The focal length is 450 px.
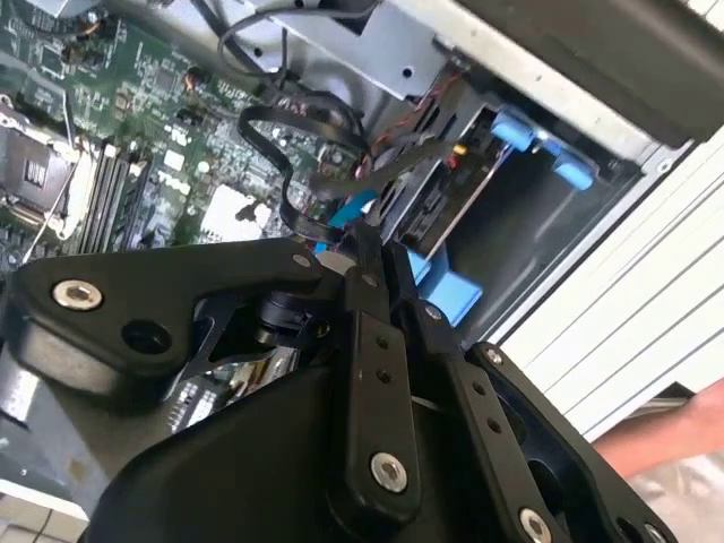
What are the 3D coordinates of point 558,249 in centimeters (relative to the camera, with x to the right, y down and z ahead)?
(9.2, -0.9, 20.8)

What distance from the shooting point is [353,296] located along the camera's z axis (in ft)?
0.353

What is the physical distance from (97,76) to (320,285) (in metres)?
0.306

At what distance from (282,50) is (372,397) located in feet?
0.962

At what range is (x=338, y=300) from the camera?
0.111m

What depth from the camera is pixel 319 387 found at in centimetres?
8.5

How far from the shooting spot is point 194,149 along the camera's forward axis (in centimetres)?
33.9

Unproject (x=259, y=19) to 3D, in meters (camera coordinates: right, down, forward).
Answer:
(-0.049, -0.122, 0.217)

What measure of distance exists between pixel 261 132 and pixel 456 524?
305 mm

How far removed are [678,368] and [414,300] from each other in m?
0.435

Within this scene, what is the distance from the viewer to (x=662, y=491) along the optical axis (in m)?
0.646

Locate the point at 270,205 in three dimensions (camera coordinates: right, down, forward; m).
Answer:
(-0.071, -0.051, 0.356)

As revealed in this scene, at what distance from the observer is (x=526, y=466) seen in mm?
78

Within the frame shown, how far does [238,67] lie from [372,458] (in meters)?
0.315

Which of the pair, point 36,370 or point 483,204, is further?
point 483,204

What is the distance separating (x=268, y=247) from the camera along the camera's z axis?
4.32 inches

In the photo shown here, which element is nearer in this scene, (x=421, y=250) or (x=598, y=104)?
(x=598, y=104)

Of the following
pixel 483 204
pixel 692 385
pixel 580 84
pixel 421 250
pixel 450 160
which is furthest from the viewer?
pixel 692 385

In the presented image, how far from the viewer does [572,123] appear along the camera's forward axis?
16.7cm

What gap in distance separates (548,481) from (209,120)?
1.037 feet

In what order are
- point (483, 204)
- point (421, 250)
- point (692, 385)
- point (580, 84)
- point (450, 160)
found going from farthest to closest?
point (692, 385) → point (483, 204) → point (421, 250) → point (450, 160) → point (580, 84)

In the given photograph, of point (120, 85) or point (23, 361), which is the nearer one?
point (23, 361)

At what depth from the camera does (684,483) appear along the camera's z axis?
24.97 inches
